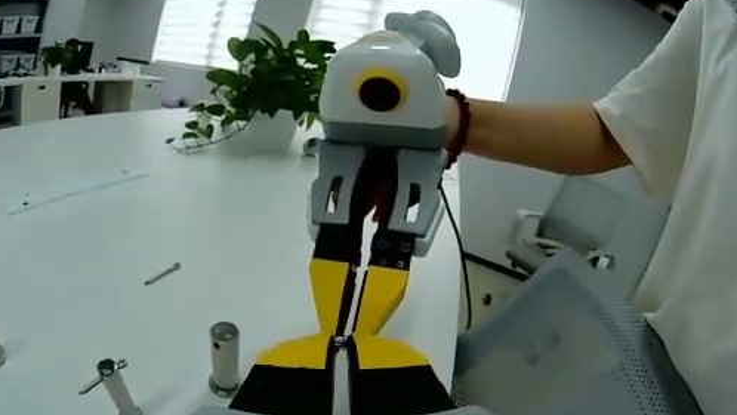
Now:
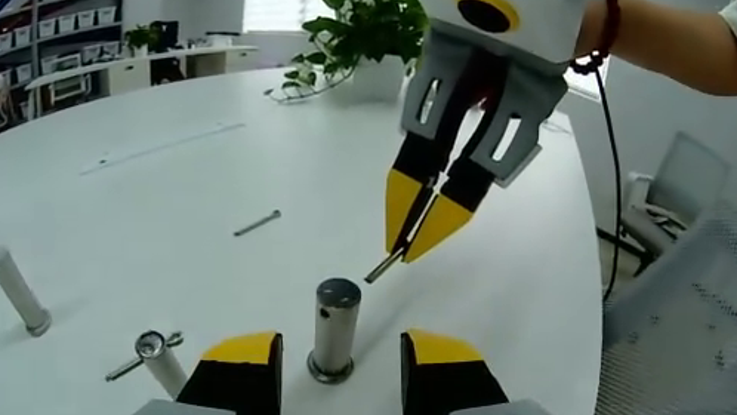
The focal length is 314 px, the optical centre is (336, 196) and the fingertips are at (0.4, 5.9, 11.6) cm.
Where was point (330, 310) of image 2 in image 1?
[220, 343]
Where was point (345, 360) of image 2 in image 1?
[235, 380]
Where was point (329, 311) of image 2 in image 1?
[220, 344]
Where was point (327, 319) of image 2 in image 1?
[219, 350]
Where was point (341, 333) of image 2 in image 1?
[229, 360]
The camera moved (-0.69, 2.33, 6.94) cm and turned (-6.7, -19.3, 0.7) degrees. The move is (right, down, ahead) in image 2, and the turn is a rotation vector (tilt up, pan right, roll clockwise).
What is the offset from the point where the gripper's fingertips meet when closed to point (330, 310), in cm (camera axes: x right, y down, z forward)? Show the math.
In image 1: (220, 343)
Lens distortion: too large to triangulate
Depth by eye ≈ 12.3 cm
Right of the camera ≈ -0.2 cm
Down from the camera ≈ 4.7 cm
From the fingertips = (right, down, depth) - fingertips = (-0.2, 4.7, 12.3) - (0.4, 5.9, 11.6) = (-0.6, -1.2, 0.7) cm
Would closing now pinch that exact spot? maybe
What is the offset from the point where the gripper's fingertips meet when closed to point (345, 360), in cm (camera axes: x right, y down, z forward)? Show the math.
In image 1: (235, 380)
Lens distortion: too large to triangulate
Depth by eye ≈ 14.9 cm
Right of the camera ≈ 0.5 cm
Down from the camera ≈ 8.6 cm
From the fingertips = (right, down, depth) - fingertips = (0.5, 8.6, 14.9) - (0.4, 5.9, 11.6) = (0.1, 2.7, 3.3) cm
Would closing now pinch that exact spot? no
